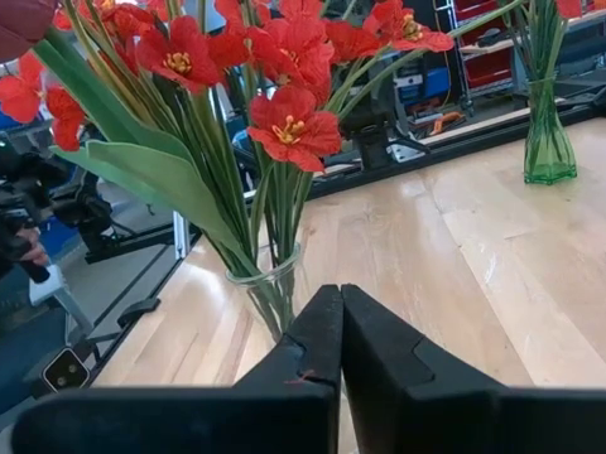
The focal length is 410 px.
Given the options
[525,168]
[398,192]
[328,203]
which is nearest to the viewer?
[525,168]

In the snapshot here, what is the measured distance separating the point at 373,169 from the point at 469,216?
26.9 centimetres

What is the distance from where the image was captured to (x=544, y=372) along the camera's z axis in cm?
27.1

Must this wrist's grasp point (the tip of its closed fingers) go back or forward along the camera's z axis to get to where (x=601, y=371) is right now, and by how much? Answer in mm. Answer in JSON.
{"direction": "forward", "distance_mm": 150}

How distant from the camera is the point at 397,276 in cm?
43.7

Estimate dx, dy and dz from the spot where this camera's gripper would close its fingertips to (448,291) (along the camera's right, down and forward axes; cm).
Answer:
(12.7, 4.2, 27.4)

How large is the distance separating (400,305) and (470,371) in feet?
1.107

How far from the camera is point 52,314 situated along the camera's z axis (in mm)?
1538

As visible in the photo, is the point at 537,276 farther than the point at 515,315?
Yes

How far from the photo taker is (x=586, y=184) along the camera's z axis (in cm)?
47.9

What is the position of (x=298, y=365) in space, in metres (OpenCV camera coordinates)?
(-0.001, 0.021, 0.063)

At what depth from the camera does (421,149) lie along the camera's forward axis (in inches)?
29.42

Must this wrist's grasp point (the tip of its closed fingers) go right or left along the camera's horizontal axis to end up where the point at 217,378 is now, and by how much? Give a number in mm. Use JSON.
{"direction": "left", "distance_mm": 90}

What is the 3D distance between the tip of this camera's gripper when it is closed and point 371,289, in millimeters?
330

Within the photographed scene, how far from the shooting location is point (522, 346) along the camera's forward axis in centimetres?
29.7

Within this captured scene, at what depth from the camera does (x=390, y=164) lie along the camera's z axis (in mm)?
739

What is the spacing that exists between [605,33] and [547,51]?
390.8cm

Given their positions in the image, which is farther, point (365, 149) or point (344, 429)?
point (365, 149)

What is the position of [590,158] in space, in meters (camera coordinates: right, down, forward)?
(0.381, -0.091, 0.536)

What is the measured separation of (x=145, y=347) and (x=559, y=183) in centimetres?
54.2

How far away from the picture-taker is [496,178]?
1.902ft

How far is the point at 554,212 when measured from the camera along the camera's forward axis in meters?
0.447

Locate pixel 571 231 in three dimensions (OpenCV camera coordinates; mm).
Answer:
(269, 4, 405)

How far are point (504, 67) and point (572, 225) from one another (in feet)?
11.961

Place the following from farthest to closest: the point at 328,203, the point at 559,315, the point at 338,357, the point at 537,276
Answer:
the point at 328,203
the point at 537,276
the point at 559,315
the point at 338,357

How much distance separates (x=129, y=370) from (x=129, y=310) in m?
0.142

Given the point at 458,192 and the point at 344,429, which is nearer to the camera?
the point at 344,429
